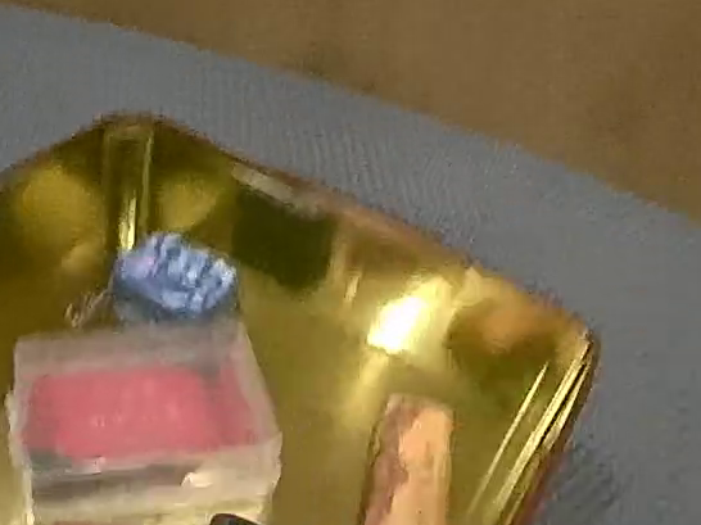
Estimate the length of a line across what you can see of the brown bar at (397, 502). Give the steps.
Actual size ≈ 2.2 cm
Opposite edges: (366, 495), (449, 514)
Apparent size = √((449 - 366)² + (514 - 495)²) = 85 px
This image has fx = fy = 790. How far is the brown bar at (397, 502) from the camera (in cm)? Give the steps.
Depth = focal length × actual size / apparent size = 790 × 2.2 / 85 = 20.4 cm
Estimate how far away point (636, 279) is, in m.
0.31
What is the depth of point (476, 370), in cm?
22.5
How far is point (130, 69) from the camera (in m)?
0.36
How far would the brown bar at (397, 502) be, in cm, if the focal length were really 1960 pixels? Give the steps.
Depth = focal length × actual size / apparent size = 1960 × 2.2 / 85 = 50.7 cm
